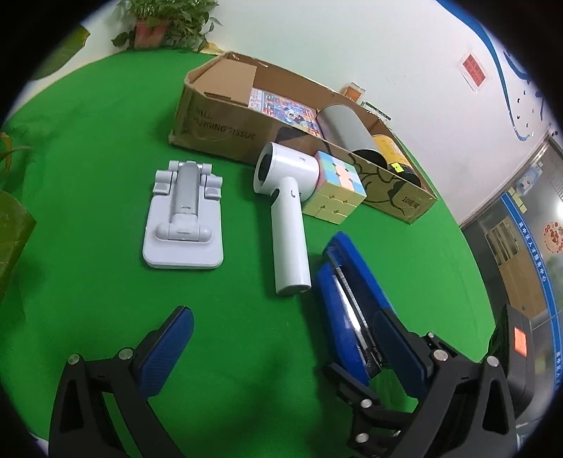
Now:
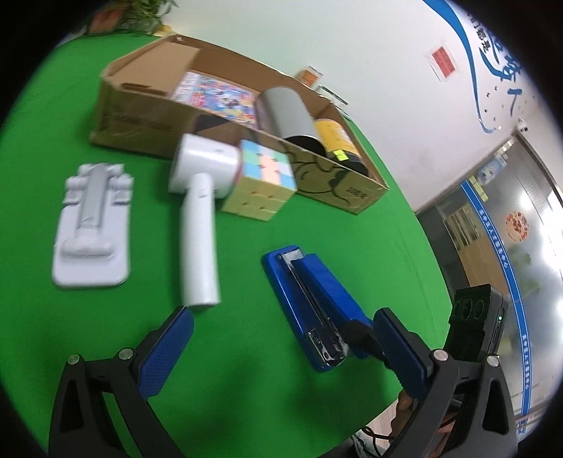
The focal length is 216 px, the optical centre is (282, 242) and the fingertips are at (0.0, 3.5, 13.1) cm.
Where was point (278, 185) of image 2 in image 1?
[353, 191]
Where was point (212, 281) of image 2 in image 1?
[305, 267]
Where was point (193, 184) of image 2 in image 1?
[283, 185]
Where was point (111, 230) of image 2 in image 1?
[206, 220]
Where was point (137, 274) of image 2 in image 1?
[230, 260]
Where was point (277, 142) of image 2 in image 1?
[347, 154]
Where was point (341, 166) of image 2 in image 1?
[399, 178]
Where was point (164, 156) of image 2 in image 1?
[244, 162]
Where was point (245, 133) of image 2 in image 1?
[320, 145]
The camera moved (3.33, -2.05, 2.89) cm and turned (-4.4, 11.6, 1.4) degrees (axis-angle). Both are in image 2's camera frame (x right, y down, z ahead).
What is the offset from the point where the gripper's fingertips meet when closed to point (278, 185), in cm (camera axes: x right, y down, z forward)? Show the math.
Match in image 1: (353, 191)
Lens distortion: too large to triangulate
Estimated depth ≈ 19.9 cm
Right of the camera = (x − centre x) × depth ÷ focal length = (278 − 282) × 19.9 ÷ 216 = -0.4 cm
Down from the camera = (y − centre y) × depth ÷ focal length = (185 − 242) × 19.9 ÷ 216 = -5.3 cm
From the fingertips = (right, down, depth) − fingertips = (-0.4, -5.3, 19.9) − (0.0, 3.5, 13.1) = (-0.4, -8.8, 6.8) cm
Would closing now pinch that exact spot? no
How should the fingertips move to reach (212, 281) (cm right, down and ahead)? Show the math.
Match in image 1: (305, 267)
Lens distortion: too large to triangulate
Estimated depth ≈ 14.2 cm
Right of the camera ≈ -4.9 cm
Down from the camera ≈ 2.7 cm
From the fingertips = (right, down, depth) − fingertips = (-4.9, 2.7, 14.2) − (0.0, 3.5, 13.1) = (-4.9, -0.8, 1.1) cm
Would closing now pinch that exact spot? maybe
